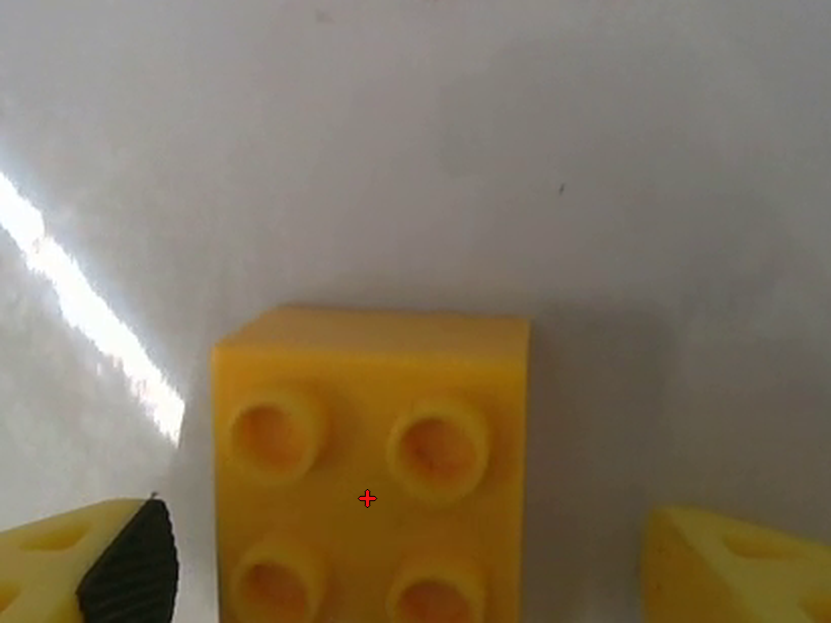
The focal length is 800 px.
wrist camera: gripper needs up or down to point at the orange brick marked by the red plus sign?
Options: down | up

up

